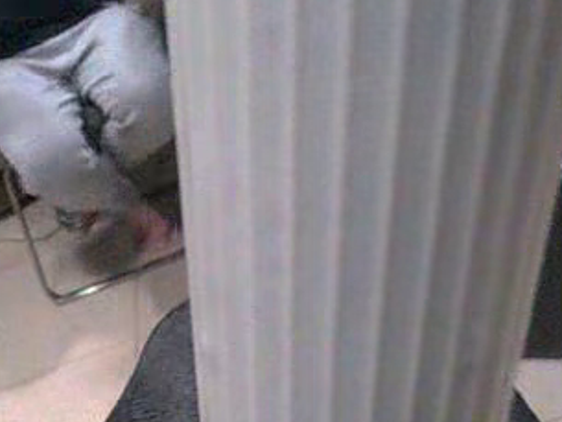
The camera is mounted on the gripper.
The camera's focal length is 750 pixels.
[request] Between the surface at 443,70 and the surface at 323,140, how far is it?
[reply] ~0.9 centimeters
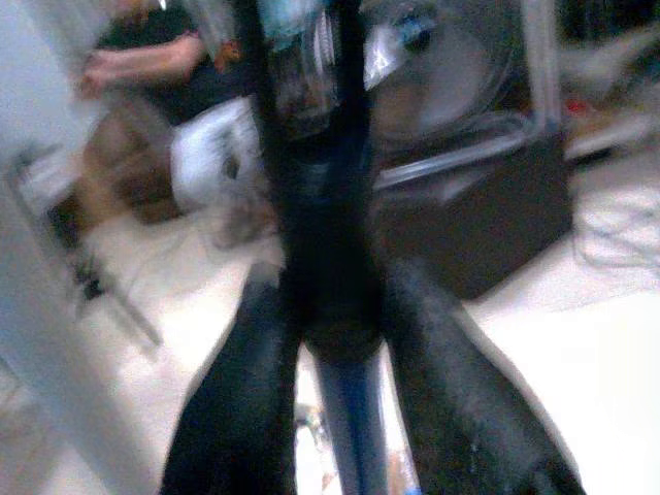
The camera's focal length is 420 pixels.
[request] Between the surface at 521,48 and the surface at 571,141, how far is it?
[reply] ~22.9 centimeters
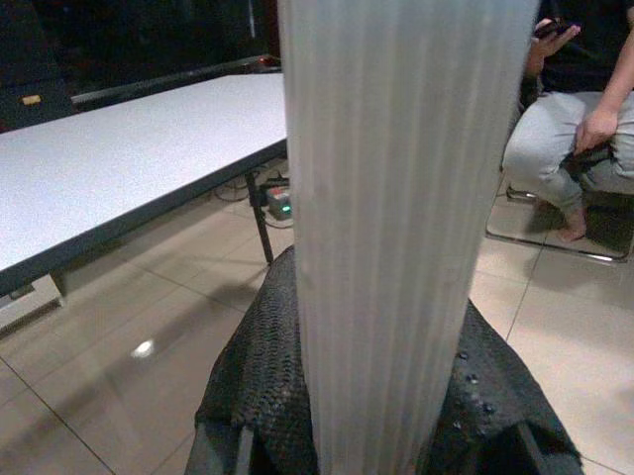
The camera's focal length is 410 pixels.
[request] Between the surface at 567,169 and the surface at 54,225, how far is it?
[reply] ~128.1 centimeters
